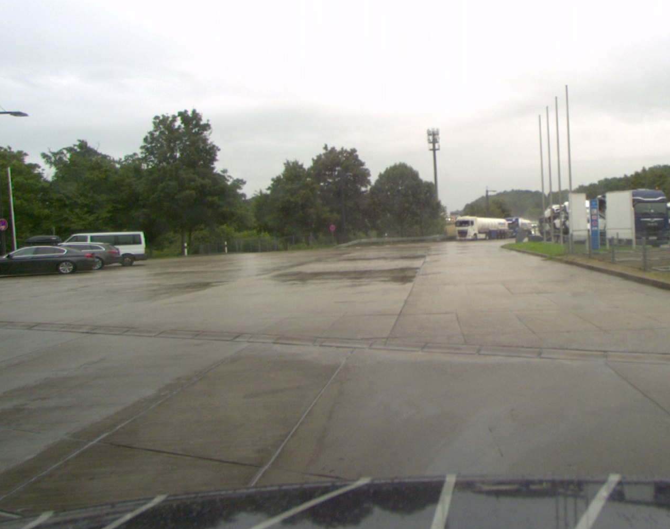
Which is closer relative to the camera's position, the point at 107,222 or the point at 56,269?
the point at 56,269

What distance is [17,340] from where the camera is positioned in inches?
393

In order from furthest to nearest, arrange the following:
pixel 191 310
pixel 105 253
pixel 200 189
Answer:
1. pixel 200 189
2. pixel 105 253
3. pixel 191 310

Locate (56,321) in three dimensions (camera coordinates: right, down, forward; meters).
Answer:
(-5.42, 1.11, 11.63)

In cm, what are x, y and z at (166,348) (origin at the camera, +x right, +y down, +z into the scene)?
(-245, 127, 839)

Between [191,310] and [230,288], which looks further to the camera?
[230,288]

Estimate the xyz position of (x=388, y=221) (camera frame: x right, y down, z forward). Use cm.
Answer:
(729, -570, 6372)

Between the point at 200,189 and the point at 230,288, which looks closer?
the point at 230,288

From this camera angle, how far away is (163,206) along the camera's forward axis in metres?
46.0

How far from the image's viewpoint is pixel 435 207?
210ft

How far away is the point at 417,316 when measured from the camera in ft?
30.0

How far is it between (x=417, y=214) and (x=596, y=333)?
57.8 metres

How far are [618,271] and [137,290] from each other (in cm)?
1524

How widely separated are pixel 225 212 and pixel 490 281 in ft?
134

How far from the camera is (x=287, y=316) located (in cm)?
1015

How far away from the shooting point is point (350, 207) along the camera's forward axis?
6039 cm

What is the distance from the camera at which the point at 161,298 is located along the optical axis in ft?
48.6

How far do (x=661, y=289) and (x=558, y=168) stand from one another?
2081 cm

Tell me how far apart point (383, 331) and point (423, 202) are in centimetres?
5681

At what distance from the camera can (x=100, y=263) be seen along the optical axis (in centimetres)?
2893

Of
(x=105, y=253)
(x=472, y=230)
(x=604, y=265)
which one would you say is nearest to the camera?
(x=604, y=265)

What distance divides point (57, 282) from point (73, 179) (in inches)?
1034

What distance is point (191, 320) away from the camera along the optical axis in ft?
34.4
